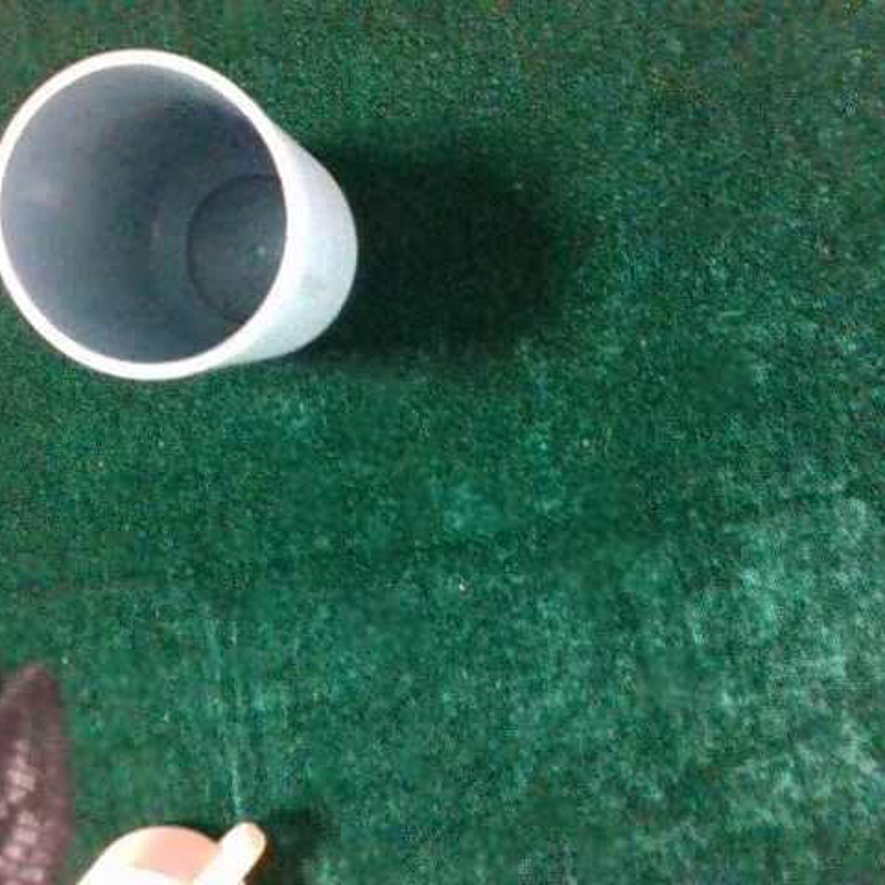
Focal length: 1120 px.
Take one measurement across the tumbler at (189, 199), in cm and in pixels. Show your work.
True span ~ 7.4 cm
Edge pixels: (53, 347), (268, 116)
Span in the image = sqrt((268 - 53)**2 + (347 - 116)**2) = 316 px
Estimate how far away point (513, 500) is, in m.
0.368
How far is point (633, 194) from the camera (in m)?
0.357
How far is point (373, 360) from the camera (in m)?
0.367
